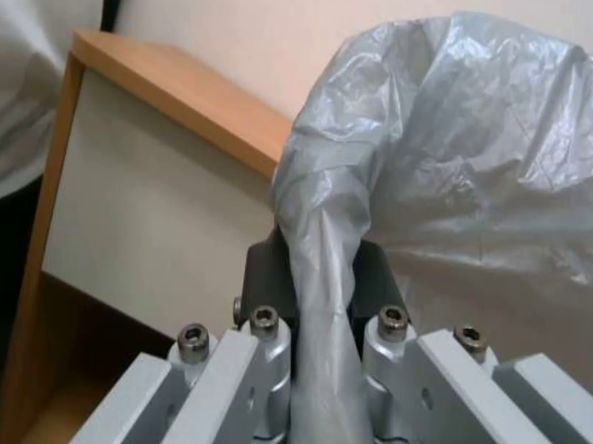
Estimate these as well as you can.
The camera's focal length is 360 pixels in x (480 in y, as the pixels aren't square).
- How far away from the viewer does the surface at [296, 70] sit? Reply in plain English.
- The camera is separated from the surface at [296, 70] by 59.8 centimeters.
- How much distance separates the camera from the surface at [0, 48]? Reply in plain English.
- The depth of the surface at [0, 48] is 27.6 centimeters.
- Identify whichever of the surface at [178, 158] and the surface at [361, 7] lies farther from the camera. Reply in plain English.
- Of the surface at [178, 158] and the surface at [361, 7], the camera is farther from the surface at [361, 7].
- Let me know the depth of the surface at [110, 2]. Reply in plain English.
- The camera depth at the surface at [110, 2] is 52.8 centimeters.
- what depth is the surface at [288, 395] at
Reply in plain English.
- The surface at [288, 395] sits 9.7 centimeters from the camera.
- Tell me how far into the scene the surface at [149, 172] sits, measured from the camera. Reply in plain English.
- Measured from the camera, the surface at [149, 172] is 28.4 centimeters away.
